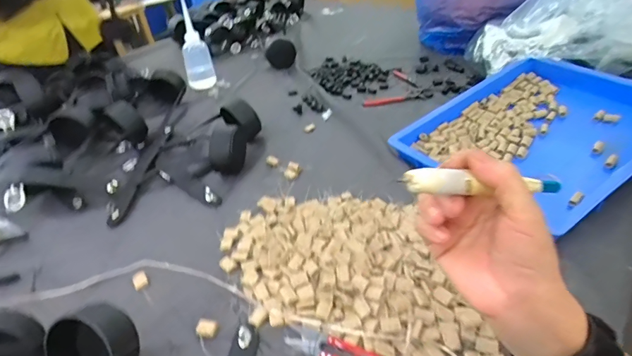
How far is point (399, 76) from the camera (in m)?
0.88
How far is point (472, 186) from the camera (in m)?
0.27
